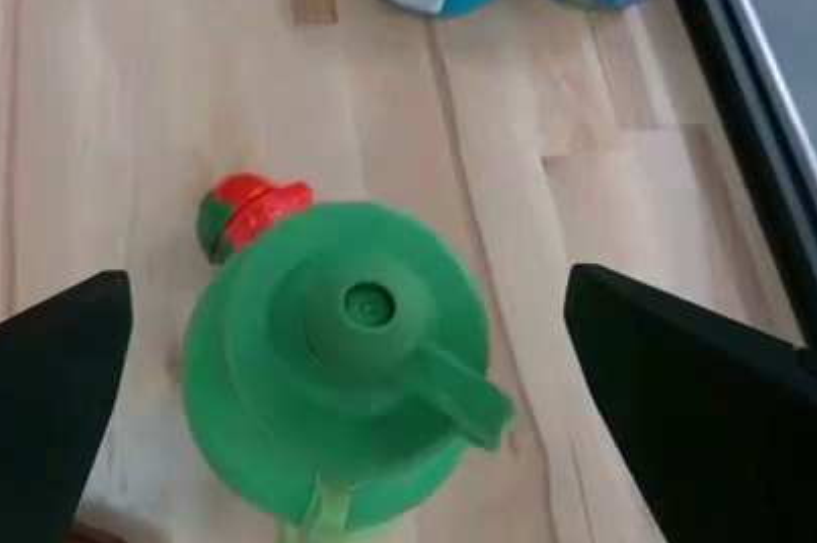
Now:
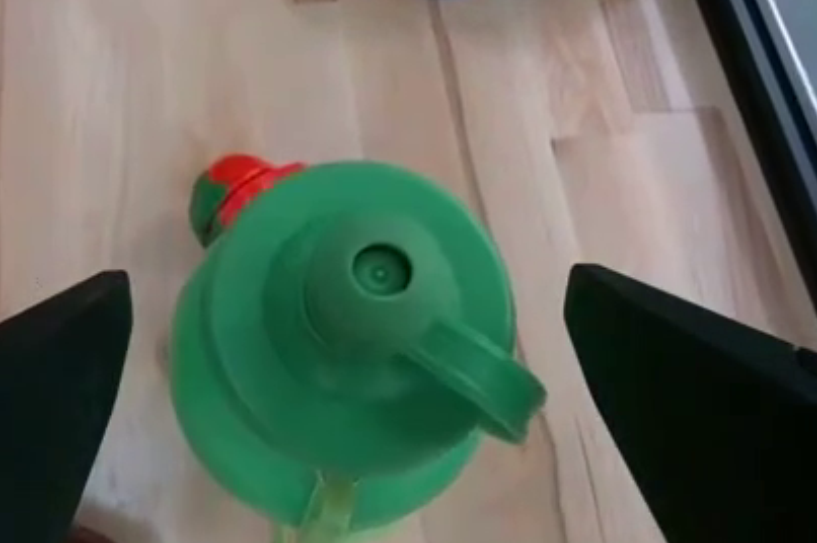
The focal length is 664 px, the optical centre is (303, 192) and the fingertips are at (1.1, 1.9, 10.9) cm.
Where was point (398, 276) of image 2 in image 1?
[383, 310]
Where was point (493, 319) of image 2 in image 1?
[469, 344]
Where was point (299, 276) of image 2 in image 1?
[298, 310]
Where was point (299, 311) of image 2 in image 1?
[299, 339]
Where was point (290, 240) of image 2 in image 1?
[294, 270]
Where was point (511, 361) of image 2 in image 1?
[485, 381]
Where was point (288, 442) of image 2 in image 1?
[292, 452]
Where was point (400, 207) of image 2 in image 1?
[385, 247]
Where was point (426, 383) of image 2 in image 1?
[412, 401]
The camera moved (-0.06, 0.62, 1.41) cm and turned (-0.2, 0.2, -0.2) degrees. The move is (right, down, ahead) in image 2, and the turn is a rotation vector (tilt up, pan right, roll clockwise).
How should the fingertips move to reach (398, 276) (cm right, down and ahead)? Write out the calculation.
Same point in image 1: (383, 310)
Lens distortion: small
Without the rotation = (383, 310) rotated by (0.2, -0.2, 0.2) degrees = (380, 308)
Parallax in y = 308 − 276 = 32 px
Pixels from centre = 308 − 192 = 116 px
Depth = (focal length × move down − pixels from centre × move ahead) ÷ parallax = (664 × 0.62 − 116 × 1.41) ÷ 32 = (411.68 − 163.56) ÷ 32 = 248.12 ÷ 32 = 7.8 cm
Right of the camera = (x − centre x) × depth ÷ focal length = (398 − 303) × 7.8 ÷ 664 = 1.1 cm
Down from the camera = (y − centre y) × depth ÷ focal length = (276 − 192) × 7.8 ÷ 664 = 1.0 cm
Offset = (right, down, depth) − fingertips = (1.1, 1.0, 7.8) − (1.1, 1.9, 10.9) = (0.0, -0.9, -3.1) cm
If I closed now, would that point be between the fingertips? no
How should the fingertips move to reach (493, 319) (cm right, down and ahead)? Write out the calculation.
Same point in image 1: (469, 344)
Lens distortion: small
Without the rotation = (469, 344) rotated by (0.2, -0.2, 0.2) degrees = (466, 342)
Parallax in x = 466 − 493 = -27 px
Pixels from centre = 466 − 303 = 163 px
Depth = (focal length × move right − pixels from centre × move ahead) ÷ parallax = (664 × (-0.06) − 163 × 1.41) ÷ (-27) = (-39.84 − 229.83) ÷ (-27) = -269.67 ÷ (-27) = 10.0 cm
Right of the camera = (x − centre x) × depth ÷ focal length = (493 − 303) × 10.0 ÷ 664 = 2.9 cm
Down from the camera = (y − centre y) × depth ÷ focal length = (319 − 192) × 10.0 ÷ 664 = 1.9 cm
Offset = (right, down, depth) − fingertips = (2.9, 1.9, 10.0) − (1.1, 1.9, 10.9) = (1.8, 0.0, -0.9) cm
If I closed now, would that point be between the fingertips? yes
